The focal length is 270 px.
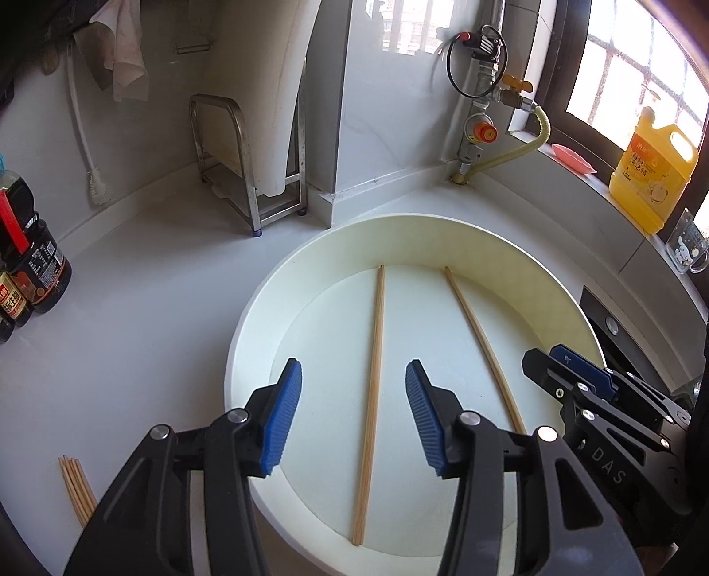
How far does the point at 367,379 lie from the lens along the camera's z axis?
0.637ft

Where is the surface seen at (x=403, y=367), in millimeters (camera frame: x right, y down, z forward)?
(38, 54, 204)

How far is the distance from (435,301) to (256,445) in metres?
0.209

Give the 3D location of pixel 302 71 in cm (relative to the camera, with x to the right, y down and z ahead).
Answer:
(-4.4, -19.7, 17.2)

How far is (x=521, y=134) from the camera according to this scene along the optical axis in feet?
1.237

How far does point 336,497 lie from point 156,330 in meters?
0.227

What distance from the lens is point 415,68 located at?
244mm

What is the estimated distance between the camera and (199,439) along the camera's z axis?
68mm

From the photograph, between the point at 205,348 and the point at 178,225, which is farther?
the point at 178,225

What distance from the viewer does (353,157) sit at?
0.294m

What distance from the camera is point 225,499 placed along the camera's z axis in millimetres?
44

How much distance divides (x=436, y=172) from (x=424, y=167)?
0.119 feet

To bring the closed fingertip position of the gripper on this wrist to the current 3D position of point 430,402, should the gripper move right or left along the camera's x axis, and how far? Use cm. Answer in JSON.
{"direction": "right", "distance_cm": 2.6}

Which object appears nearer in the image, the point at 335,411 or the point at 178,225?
the point at 335,411

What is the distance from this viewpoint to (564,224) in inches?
14.24

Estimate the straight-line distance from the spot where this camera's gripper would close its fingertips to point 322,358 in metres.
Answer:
0.075

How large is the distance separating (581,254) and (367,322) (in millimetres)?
429

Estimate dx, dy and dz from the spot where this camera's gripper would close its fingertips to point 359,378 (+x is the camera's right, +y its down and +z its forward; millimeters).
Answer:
(4, 25, 64)

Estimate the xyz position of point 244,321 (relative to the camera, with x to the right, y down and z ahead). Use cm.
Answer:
(-6.4, 1.4, 14.9)

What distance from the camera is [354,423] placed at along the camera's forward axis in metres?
0.173

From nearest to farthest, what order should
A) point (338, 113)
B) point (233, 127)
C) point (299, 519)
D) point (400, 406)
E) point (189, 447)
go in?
point (189, 447) → point (299, 519) → point (400, 406) → point (233, 127) → point (338, 113)

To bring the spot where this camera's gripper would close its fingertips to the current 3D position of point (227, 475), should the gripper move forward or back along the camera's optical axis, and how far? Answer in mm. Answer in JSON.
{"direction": "back", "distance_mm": 79}

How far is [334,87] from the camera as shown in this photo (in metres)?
0.215

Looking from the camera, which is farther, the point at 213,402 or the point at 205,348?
the point at 205,348

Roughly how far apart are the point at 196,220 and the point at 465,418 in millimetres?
396

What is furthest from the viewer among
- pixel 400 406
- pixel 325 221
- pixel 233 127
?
pixel 325 221

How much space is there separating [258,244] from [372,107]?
21.2 centimetres
